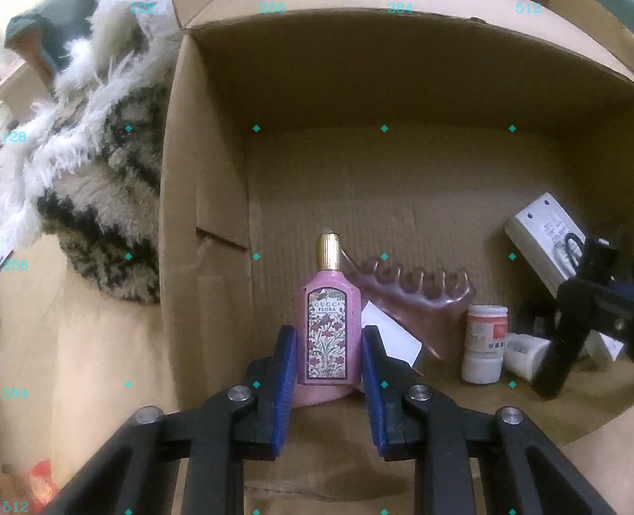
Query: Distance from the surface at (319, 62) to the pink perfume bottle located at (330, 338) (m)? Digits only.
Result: 0.124
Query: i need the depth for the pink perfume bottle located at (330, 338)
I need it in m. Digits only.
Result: 0.112
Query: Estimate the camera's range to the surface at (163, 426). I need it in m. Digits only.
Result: 0.068
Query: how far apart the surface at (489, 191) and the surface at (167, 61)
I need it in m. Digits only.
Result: 0.229
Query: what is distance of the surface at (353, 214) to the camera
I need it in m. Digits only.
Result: 0.191
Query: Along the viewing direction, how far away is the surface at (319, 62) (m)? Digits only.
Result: 0.125
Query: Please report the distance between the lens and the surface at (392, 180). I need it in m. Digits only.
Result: 0.192
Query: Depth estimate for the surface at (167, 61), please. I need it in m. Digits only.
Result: 0.144
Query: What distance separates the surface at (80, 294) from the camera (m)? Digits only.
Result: 0.219
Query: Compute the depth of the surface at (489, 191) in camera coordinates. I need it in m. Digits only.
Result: 0.188
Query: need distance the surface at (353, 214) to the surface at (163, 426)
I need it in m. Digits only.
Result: 0.158
